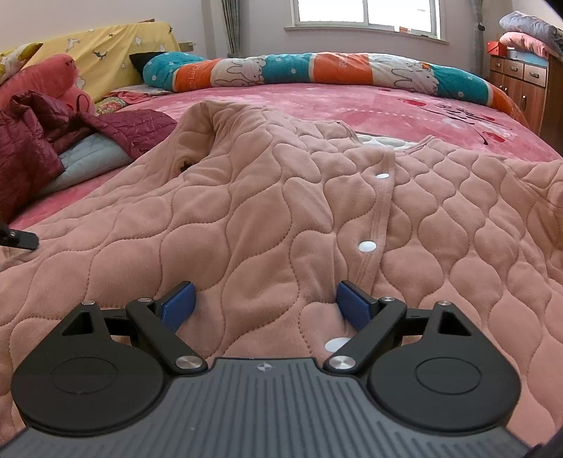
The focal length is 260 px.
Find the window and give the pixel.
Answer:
(366, 13)

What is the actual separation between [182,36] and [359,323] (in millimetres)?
2467

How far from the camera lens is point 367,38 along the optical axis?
1634 mm

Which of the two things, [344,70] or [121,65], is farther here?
[121,65]

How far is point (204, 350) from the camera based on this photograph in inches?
4.79

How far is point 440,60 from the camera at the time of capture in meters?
1.480

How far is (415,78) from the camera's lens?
2.294 ft

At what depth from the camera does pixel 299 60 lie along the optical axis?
2.753ft

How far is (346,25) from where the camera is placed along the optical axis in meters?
1.644

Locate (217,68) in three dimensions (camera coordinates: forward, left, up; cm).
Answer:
(94.7, 22.6, 67.1)

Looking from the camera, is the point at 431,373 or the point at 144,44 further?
the point at 144,44

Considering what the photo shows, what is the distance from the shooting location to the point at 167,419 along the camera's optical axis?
0.038m

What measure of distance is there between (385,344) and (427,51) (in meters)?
2.392

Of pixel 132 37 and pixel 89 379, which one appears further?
pixel 132 37

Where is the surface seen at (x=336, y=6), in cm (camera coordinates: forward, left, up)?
(162.3, -57.7, 191.6)

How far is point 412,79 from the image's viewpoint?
70.3 cm

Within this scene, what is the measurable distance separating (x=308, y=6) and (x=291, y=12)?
17.4 centimetres

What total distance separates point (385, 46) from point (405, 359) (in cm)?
235.6
